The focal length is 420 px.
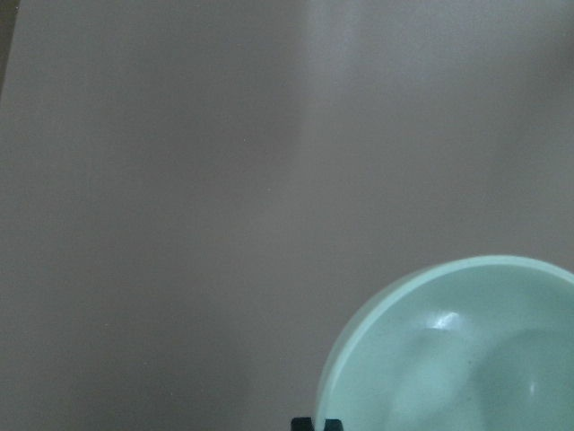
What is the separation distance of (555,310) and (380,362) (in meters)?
0.08

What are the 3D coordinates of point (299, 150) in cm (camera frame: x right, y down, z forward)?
(1.0, -5.8, 35.8)

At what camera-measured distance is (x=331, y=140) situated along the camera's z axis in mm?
362

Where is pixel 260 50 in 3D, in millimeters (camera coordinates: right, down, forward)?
(-22, -138, 345)

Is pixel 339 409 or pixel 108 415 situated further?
pixel 108 415

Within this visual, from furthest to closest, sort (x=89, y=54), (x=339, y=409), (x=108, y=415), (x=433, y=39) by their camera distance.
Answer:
(x=433, y=39) → (x=108, y=415) → (x=89, y=54) → (x=339, y=409)

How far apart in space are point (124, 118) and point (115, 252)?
10.7 centimetres

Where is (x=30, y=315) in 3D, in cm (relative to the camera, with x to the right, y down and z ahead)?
(-20.4, 7.7, 33.0)

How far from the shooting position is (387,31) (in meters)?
0.36

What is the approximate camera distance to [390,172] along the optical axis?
1.228ft

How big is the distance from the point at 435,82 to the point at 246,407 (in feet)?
1.10

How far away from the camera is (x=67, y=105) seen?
32.3cm

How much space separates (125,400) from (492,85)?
0.43 m

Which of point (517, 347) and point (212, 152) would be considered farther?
point (212, 152)

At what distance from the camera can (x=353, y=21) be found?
1.170 feet

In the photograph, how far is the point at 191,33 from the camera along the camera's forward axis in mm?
334

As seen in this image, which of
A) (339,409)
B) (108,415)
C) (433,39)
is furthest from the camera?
(433,39)

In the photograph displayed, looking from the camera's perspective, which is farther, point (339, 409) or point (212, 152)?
point (212, 152)

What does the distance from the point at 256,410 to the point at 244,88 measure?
0.28 meters

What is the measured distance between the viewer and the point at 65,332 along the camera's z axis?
336 millimetres

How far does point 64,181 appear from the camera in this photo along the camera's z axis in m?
0.33

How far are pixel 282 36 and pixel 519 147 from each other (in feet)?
0.80

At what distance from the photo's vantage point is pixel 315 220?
1.199 ft
